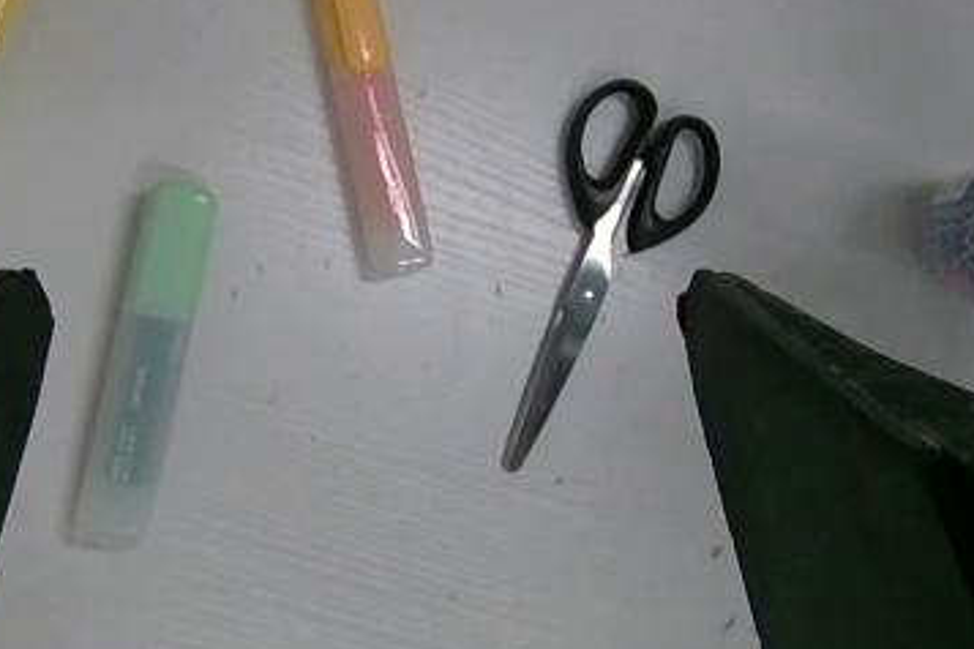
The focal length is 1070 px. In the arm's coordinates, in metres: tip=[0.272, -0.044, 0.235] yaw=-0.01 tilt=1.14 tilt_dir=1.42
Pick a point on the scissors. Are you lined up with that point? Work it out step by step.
Scissors: pixel (612, 200)
Going straight down, the gripper lands at: (194, 373)
Offset right in the image: about 0.156 m
Offset up in the image: about 0.068 m
Image right, in the arm's axes = (cos(yaw), sin(yaw)) = (cos(-0.01), sin(-0.01)) = (1.000, -0.010)
Image up, in the arm's axes = (-sin(yaw), cos(yaw)) = (0.010, 1.000)
Move = offset right * image right + offset up * image up = 0.156 * (1.000, -0.010) + 0.068 * (0.010, 1.000) = (0.157, 0.066) m
Target = tip + move = (0.272, -0.044) + (0.157, 0.066) = (0.429, 0.022) m
Length of the move = sqrt(0.157^2 + 0.066^2) = 0.170 m
Lined up (within 0.02 m)? 0.170 >= 0.02, so no
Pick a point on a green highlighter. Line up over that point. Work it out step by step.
Green highlighter: pixel (140, 385)
Going straight down, the gripper lands at: (194, 373)
Offset right in the image: about -0.018 m
Offset up in the image: about -0.005 m
Image right, in the arm's axes = (cos(yaw), sin(yaw)) = (cos(-0.01), sin(-0.01)) = (1.000, -0.010)
Image up, in the arm's axes = (-sin(yaw), cos(yaw)) = (0.010, 1.000)
Move = offset right * image right + offset up * image up = -0.018 * (1.000, -0.010) + (-0.005) * (0.010, 1.000) = (-0.018, -0.005) m
Target = tip + move = (0.272, -0.044) + (-0.018, -0.005) = (0.254, -0.049) m
Length of the move = sqrt((-0.018)^2 + (-0.005)^2) = 0.019 m
Already lined up (within 0.02 m)? 0.019 < 0.02, so yes
